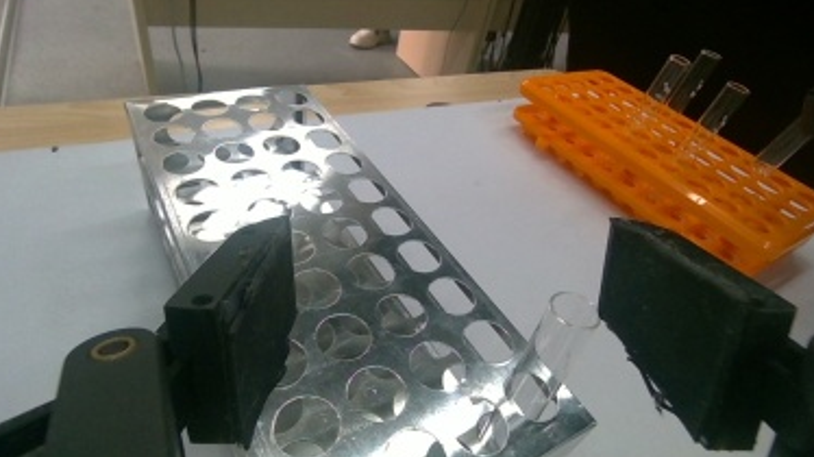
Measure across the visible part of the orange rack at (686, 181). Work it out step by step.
Physical size ≈ 23.7 cm
Edges: (522, 89), (797, 244)
Size in the image = sqrt((797 - 522)^2 + (244 - 89)^2) = 316 px
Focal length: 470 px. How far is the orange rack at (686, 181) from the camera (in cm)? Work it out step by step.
Distance from the camera = focal length * physical size / size in the image = 470 * 23.7 / 316 = 35.2 cm
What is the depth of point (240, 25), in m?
1.415
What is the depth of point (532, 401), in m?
0.155
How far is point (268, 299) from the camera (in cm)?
8.2
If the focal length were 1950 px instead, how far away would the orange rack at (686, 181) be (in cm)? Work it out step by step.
Distance from the camera = focal length * physical size / size in the image = 1950 * 23.7 / 316 = 146.2 cm
